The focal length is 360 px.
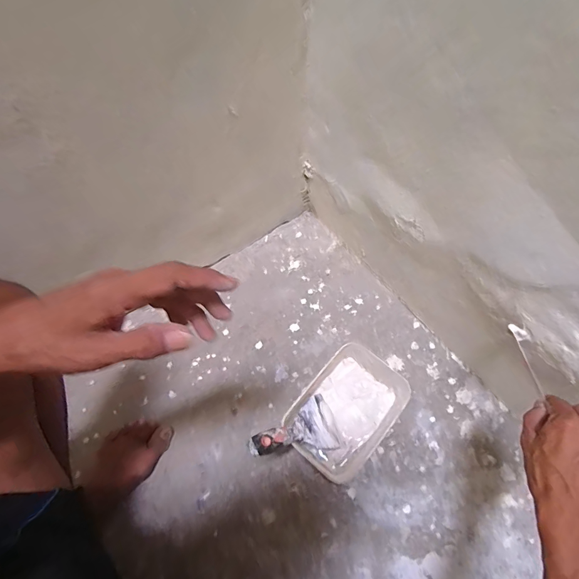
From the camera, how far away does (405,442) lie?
0.621 meters

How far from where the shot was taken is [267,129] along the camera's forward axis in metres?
0.588

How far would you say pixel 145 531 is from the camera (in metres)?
0.564

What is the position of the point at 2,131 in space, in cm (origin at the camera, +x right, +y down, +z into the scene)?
(-30.2, -16.5, 37.5)

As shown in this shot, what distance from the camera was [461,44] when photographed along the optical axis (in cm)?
33.8

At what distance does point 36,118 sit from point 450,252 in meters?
0.532

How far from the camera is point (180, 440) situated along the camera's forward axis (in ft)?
2.085

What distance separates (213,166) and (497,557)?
751mm

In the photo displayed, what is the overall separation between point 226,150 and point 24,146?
26.7 cm

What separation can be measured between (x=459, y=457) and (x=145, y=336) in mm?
591

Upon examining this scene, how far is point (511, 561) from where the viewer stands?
54.3 cm

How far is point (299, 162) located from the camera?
2.193ft

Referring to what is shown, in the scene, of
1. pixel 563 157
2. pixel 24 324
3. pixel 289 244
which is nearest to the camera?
pixel 24 324

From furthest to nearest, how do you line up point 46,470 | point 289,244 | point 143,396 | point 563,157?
point 289,244
point 143,396
point 46,470
point 563,157

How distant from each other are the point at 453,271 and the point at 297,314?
312mm

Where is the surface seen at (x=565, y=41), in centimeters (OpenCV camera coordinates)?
(21.2, -19.1, 27.5)

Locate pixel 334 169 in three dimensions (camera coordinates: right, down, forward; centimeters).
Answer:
(7.8, -20.7, 61.7)

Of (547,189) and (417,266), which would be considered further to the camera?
(417,266)

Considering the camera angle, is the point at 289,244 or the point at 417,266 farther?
the point at 289,244

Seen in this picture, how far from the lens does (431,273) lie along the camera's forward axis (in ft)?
1.872

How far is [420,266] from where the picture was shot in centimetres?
58.7

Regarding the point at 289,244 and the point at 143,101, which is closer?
the point at 143,101
